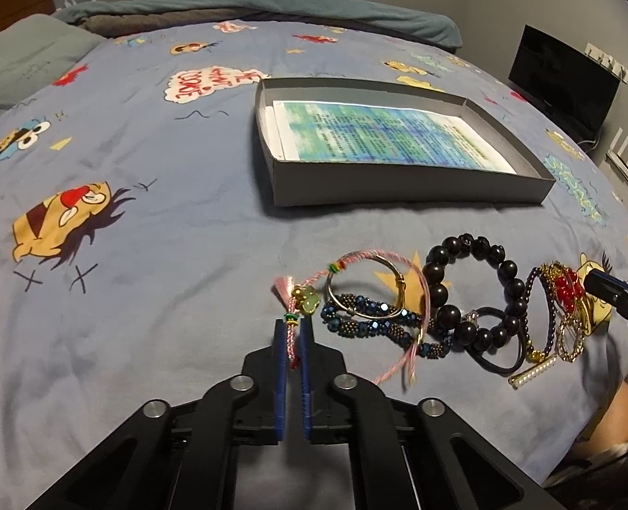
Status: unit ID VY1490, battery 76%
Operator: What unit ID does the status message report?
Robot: VY1490
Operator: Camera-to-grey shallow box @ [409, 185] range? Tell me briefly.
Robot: It's 18.6 centimetres away.
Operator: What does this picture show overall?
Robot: A black gripper reaches toward bracelets and other jewellery laid out beside a shallow box on a bed with a cartoon-print sheet.
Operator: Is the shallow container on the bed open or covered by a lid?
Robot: Open
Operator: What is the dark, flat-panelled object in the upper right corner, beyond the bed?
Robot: It is a black screen, like a monitor or TV.
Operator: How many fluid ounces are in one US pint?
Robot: 16 fluid ounces
